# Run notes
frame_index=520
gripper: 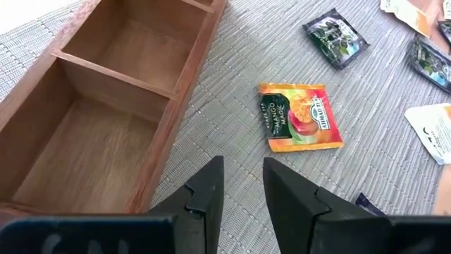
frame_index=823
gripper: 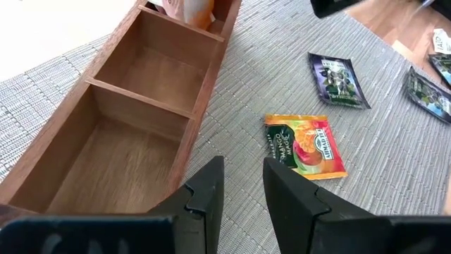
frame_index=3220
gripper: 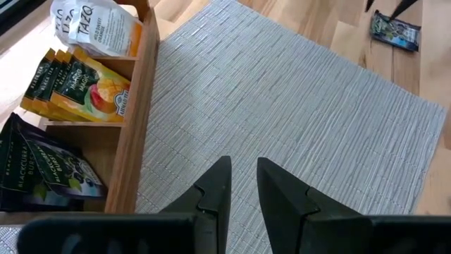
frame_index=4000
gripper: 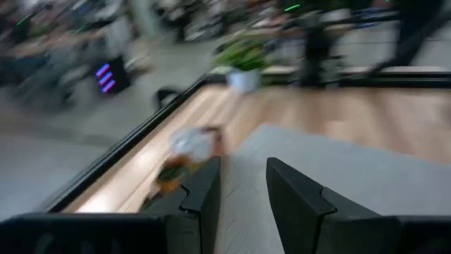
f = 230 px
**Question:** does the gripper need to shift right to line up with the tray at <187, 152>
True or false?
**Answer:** false

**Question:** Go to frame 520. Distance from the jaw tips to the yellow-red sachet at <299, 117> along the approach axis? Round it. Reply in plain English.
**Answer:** About 10 cm along the axis.

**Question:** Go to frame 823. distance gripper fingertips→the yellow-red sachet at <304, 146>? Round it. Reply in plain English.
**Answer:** That's about 12 cm.

